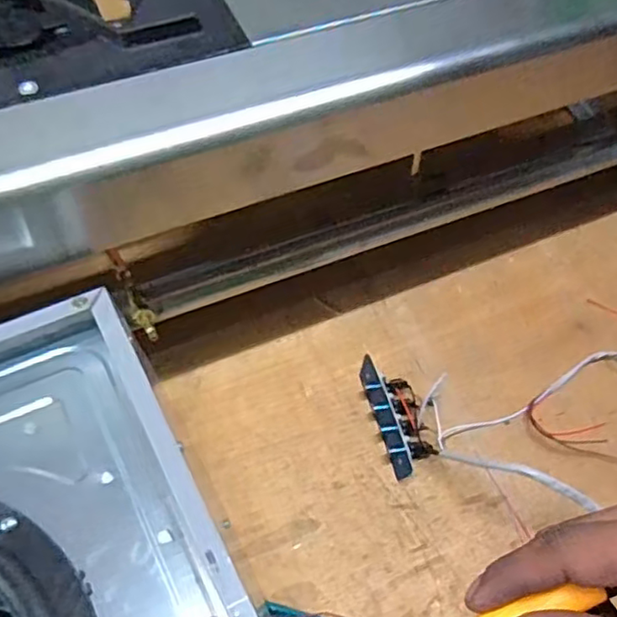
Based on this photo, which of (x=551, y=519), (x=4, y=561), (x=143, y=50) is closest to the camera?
(x=4, y=561)

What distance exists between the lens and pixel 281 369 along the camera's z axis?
0.68 m

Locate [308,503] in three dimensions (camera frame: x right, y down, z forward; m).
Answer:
(0.001, 0.192, 0.589)

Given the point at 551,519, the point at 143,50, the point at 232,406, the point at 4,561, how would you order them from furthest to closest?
the point at 232,406
the point at 551,519
the point at 143,50
the point at 4,561

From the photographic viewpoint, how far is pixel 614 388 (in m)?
0.64

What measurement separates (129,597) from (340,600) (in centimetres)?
23.4

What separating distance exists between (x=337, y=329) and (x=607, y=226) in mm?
381

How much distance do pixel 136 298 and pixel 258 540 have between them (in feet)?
0.79

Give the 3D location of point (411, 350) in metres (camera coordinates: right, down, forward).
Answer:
(0.116, 0.050, 0.682)

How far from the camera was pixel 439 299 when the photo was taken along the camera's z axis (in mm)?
721

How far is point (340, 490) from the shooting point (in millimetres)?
595

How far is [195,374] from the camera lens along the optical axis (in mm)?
680

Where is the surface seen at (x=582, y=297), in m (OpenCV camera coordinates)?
(0.324, -0.010, 0.713)

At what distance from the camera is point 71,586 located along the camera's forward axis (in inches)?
14.47

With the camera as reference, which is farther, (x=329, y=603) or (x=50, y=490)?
(x=329, y=603)

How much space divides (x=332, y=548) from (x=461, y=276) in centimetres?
35.6

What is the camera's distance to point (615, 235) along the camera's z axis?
2.563 ft

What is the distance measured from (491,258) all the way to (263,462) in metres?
0.37

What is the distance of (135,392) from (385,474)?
0.919 ft

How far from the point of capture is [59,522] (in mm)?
391

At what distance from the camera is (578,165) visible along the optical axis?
0.69 m

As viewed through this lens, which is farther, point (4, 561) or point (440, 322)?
point (440, 322)
